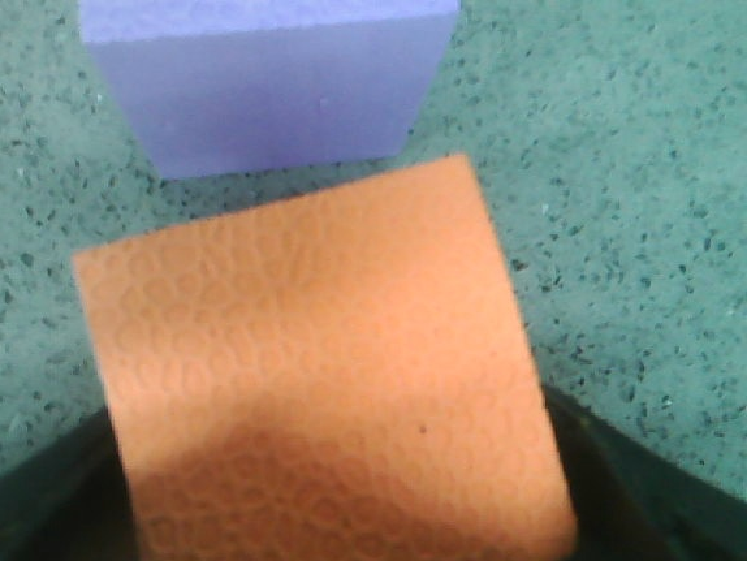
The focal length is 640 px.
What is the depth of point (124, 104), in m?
0.12
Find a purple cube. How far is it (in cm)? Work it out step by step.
Position in the image: (228, 85)
Edge pixels: (111, 89), (427, 89)
Apparent size = 427 - 111 = 316 px
True size: about 5.9 cm
Distance from the camera = focal length * true size / apparent size = 640 * 5.9 / 316 = 11.9 cm
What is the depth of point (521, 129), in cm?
16.4
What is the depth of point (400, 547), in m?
0.08
